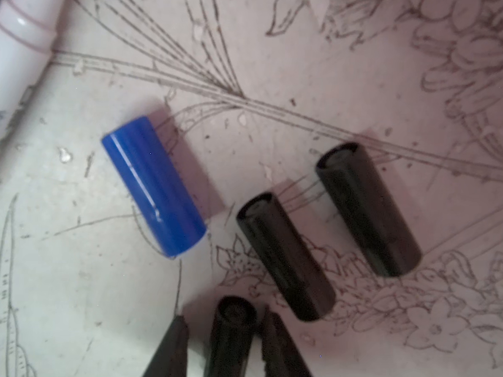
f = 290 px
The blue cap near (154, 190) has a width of 0.5 in.
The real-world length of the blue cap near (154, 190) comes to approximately 1.3 in.
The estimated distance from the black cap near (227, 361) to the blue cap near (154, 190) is 2.1 in.
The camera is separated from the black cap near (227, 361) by 3.4 in.
